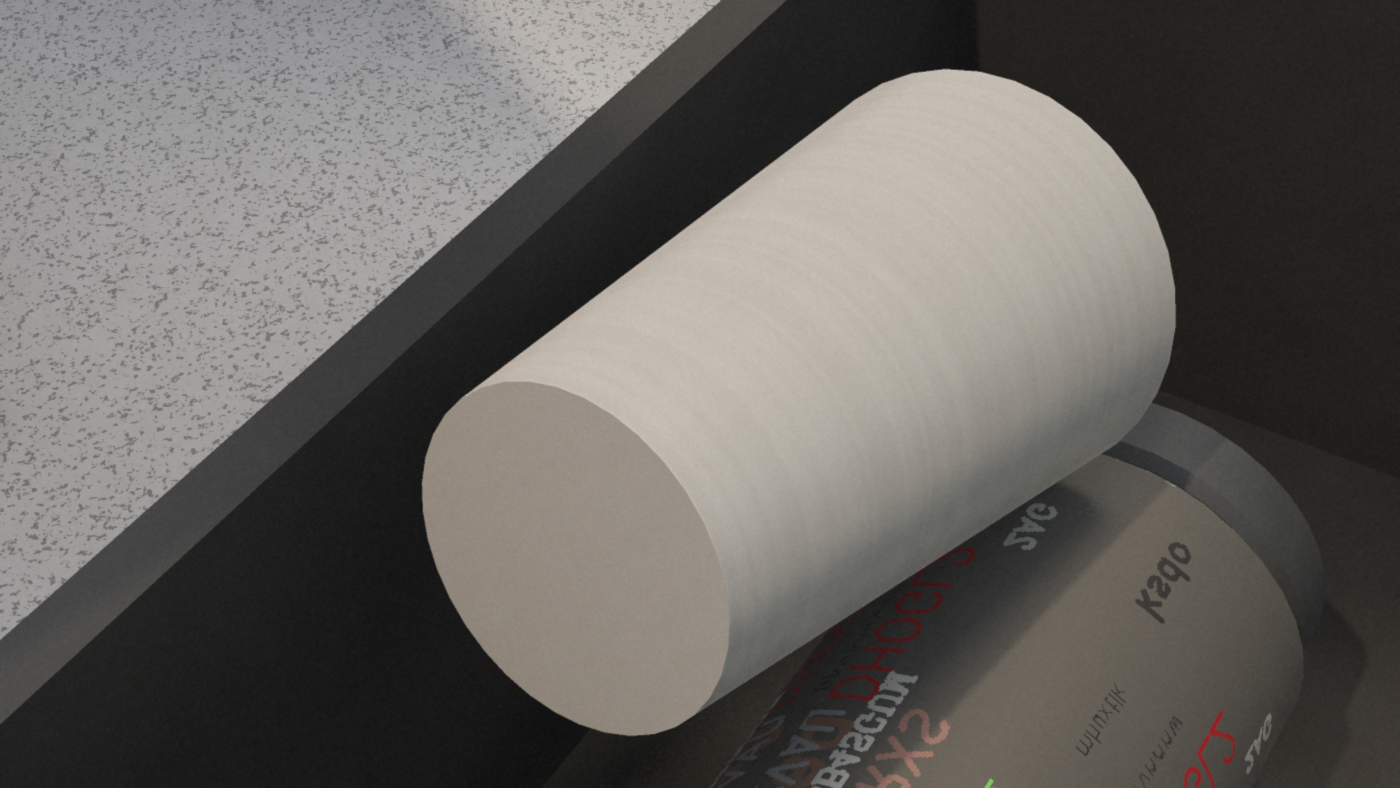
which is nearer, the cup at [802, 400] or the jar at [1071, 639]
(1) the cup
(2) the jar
(1)
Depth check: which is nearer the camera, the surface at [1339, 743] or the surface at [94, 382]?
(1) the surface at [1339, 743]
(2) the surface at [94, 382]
(1)
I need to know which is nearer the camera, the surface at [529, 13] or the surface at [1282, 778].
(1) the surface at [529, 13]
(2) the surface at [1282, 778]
(2)
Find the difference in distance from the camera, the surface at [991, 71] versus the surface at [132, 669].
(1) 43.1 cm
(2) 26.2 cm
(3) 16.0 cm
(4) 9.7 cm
(3)
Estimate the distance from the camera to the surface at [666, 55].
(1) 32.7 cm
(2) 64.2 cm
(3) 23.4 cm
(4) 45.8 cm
(1)
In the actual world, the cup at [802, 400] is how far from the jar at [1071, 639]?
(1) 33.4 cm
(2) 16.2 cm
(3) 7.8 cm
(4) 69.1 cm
(3)
